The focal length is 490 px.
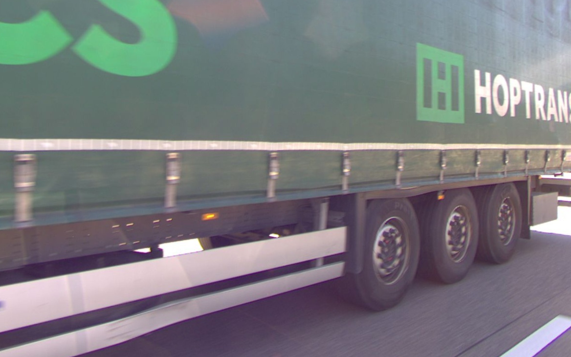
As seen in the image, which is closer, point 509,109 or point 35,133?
point 35,133

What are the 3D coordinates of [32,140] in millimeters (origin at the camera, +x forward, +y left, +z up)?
(2030, 1106, 161)

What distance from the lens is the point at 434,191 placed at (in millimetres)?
5426

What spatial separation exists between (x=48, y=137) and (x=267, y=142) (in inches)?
53.4

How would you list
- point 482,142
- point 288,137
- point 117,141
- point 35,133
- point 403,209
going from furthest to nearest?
point 403,209
point 482,142
point 288,137
point 117,141
point 35,133

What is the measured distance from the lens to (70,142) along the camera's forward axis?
215 centimetres

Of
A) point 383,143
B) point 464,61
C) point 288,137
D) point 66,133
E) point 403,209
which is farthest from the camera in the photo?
point 403,209

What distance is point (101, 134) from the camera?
7.52 feet

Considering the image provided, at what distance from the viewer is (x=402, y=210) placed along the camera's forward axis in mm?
6993

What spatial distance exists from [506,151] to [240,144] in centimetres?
422

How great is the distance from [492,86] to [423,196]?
1.42 m

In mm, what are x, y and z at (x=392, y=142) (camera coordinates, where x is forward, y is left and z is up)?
(4214, -904, 306)

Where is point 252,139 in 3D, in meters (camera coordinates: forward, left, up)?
(2.94, 0.21, 0.23)

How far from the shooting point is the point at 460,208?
5338mm

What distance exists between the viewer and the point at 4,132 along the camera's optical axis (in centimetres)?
193

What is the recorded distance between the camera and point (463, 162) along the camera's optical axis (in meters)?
5.16

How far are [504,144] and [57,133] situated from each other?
17.2 feet

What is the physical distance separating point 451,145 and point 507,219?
1791 millimetres

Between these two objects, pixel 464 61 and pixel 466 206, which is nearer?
pixel 464 61

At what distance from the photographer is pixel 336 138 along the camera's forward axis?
3554mm

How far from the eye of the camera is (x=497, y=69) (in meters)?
5.72

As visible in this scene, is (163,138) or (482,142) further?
(482,142)

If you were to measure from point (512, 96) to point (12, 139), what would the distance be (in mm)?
5710
